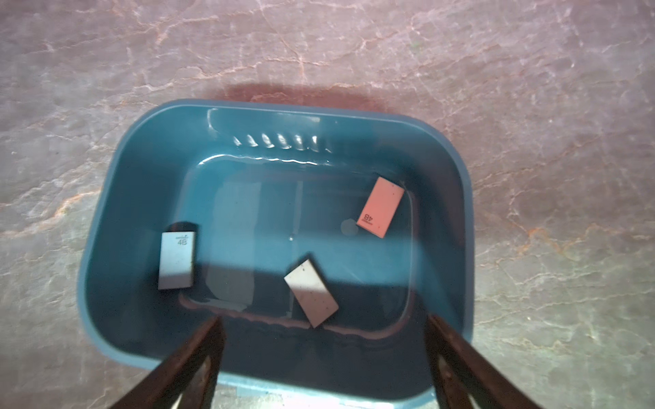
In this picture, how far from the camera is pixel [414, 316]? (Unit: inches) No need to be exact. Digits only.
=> 7
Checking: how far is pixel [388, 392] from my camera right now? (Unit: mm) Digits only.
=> 127
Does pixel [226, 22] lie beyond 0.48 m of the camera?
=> Nope
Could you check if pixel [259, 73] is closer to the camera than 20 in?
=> Yep
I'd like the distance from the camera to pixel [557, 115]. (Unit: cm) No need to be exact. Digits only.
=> 22
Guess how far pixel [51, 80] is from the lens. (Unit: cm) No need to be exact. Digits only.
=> 26
